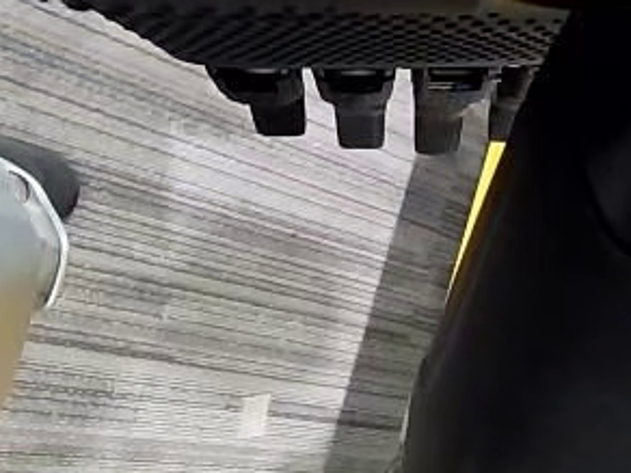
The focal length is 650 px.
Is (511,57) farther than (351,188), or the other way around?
(351,188)

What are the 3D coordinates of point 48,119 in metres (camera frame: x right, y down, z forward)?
(-0.211, -0.095, 0.558)

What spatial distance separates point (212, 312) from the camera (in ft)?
2.085

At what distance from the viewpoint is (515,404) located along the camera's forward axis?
7.8cm

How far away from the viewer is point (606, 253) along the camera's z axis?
0.064 metres

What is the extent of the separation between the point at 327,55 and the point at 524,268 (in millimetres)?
54

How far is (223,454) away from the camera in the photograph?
2.159 feet

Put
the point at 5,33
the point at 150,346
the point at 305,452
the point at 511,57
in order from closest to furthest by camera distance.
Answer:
the point at 511,57, the point at 5,33, the point at 150,346, the point at 305,452

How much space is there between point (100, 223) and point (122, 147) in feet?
0.218

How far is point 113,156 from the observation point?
581 millimetres

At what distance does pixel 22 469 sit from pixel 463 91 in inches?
21.52

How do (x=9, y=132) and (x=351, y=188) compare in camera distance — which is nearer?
(x=9, y=132)

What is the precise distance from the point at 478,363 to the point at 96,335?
554 mm

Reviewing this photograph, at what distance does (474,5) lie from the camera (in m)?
0.068

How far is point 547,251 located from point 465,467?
0.112ft

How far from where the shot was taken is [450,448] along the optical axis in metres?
0.088

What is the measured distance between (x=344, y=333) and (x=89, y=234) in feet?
0.887

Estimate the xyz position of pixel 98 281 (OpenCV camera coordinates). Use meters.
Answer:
(-0.180, 0.038, 0.589)

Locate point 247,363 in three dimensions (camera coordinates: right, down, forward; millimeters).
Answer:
(-63, 123, 657)

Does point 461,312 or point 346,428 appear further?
point 346,428

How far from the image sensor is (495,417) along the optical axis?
0.081 m

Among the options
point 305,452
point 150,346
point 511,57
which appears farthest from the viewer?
point 305,452

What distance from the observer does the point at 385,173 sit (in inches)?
27.51
